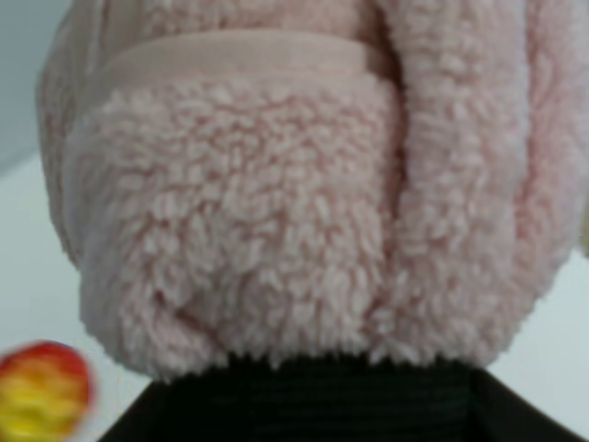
> What's the range from the camera to the point at [66, 367] (cm)? Digits only.
32.9
> Please tell me the depth of the point at [22, 323] as seen from the camera. (in cm) Digits only.
39.8
> Relative to the camera, is the point at [43, 420] nearer than the point at [43, 285]? Reply YES or NO.
YES
> which is nearer, the point at [91, 358] or the point at [60, 417]
point at [60, 417]
> Estimate depth: the point at [67, 413]. (in cm) Digits only.
32.8
